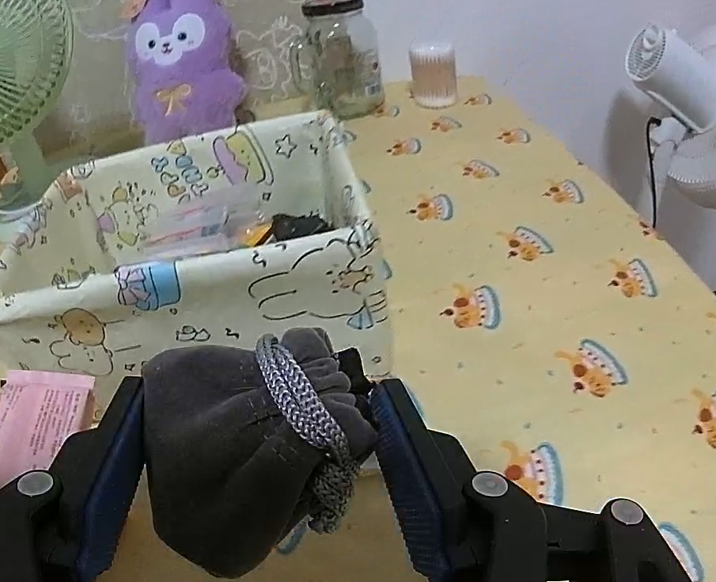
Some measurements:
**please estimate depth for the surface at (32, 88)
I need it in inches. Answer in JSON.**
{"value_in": 13.7}

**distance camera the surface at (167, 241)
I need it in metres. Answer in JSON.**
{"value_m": 0.333}

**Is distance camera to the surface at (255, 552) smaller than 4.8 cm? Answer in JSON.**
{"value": false}

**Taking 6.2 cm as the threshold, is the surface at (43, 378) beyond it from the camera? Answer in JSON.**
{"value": true}

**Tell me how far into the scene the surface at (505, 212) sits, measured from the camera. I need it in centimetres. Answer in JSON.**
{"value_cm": 36.4}

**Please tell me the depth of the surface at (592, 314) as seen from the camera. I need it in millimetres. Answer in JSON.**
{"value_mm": 274}

